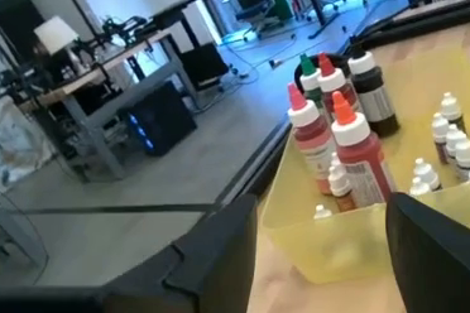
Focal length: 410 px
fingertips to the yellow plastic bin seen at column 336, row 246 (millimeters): right by 25 / down by 113 / forward by 151
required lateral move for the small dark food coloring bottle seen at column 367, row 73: right
